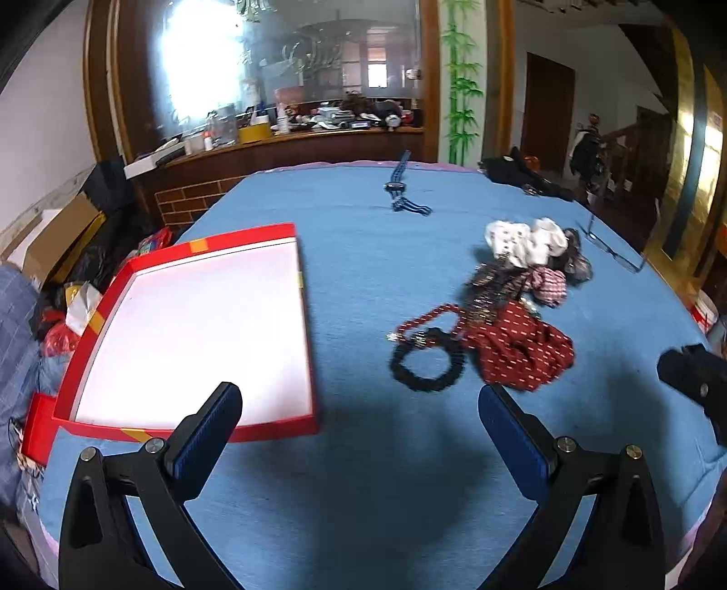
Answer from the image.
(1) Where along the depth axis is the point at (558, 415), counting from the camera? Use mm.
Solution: ~169 millimetres
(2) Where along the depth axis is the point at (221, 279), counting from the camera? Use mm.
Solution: ~298 millimetres
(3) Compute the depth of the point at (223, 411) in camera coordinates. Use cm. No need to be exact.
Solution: ~9 centimetres
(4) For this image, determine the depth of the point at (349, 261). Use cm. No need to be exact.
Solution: ~33 centimetres
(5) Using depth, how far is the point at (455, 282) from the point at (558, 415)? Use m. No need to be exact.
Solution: ~0.18 metres
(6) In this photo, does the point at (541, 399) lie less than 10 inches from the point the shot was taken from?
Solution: yes
